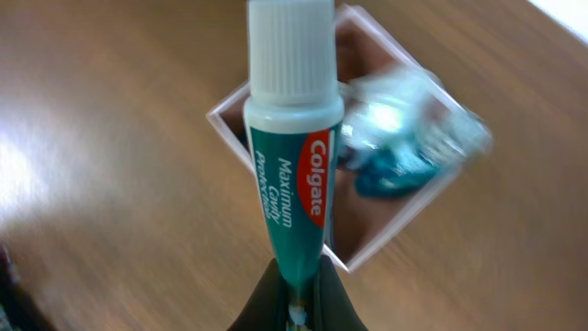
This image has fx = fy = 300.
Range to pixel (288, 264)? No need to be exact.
about 7 centimeters
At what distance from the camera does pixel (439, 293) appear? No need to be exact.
about 34 centimeters
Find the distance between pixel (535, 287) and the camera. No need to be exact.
about 34 centimeters
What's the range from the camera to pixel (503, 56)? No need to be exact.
about 41 centimeters
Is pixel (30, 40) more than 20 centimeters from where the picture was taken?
yes
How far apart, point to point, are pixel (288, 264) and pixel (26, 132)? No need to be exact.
about 45 centimeters
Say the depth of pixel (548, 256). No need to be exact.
about 35 centimeters
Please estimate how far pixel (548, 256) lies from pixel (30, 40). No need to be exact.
about 72 centimeters
